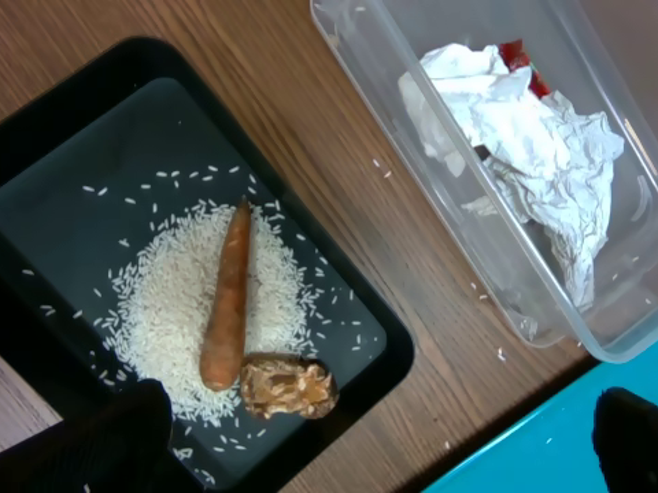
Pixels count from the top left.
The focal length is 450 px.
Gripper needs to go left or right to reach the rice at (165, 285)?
Left
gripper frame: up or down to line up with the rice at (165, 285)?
Down
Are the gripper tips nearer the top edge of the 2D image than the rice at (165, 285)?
No
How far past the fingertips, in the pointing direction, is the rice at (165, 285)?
186 mm
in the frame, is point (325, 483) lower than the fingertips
Yes
